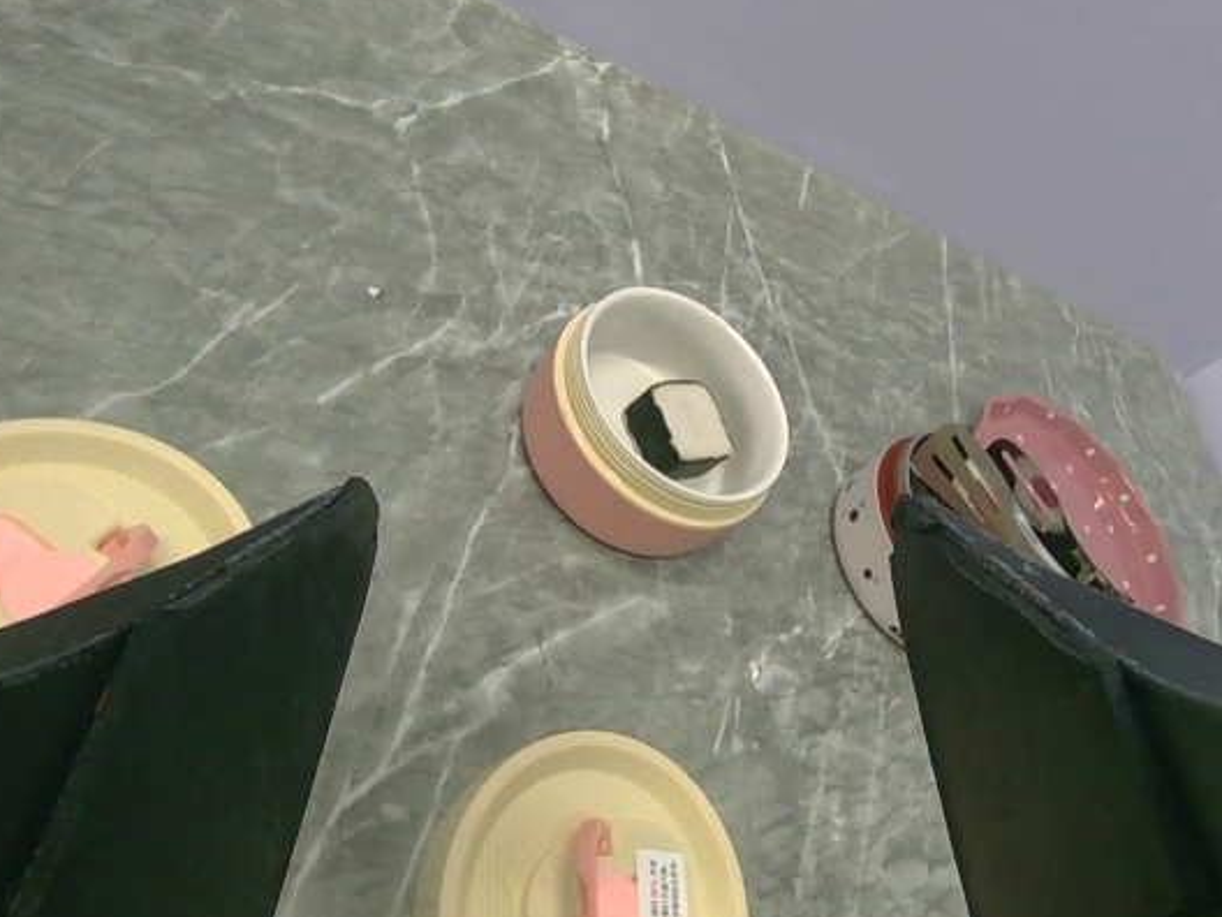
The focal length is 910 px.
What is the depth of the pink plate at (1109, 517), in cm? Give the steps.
Physical size ≈ 18.6 cm
Edge pixels: (997, 396), (1182, 595)
Size in pixels = √((1182 − 997)² + (595 − 396)²) = 272 px
Distance = focal length × physical size / size in pixels = 910 × 18.6 / 272 = 62.2 cm
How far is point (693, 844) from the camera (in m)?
0.33
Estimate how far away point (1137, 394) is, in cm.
82.5
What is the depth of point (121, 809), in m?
0.08
